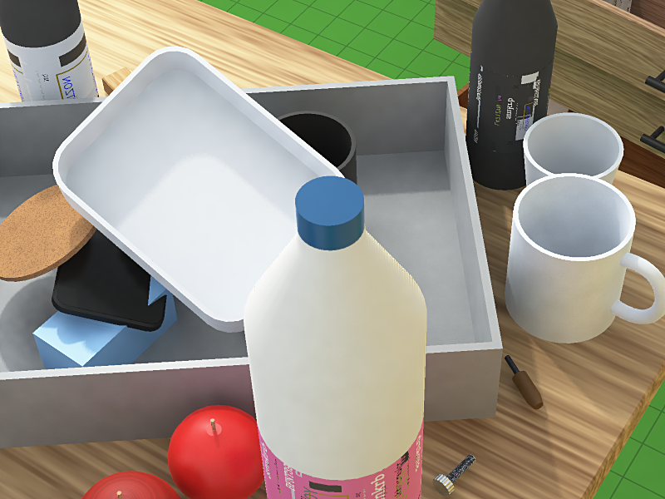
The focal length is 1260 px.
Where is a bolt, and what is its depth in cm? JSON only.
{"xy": [448, 481], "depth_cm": 79.4}
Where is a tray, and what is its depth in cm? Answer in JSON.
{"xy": [189, 180], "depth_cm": 85.8}
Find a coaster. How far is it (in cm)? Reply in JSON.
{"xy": [41, 236], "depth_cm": 87.4}
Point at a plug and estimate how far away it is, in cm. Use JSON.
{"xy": [525, 385], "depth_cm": 84.4}
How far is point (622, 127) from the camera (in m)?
1.667
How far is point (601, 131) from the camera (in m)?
0.917
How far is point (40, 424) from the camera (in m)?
0.820
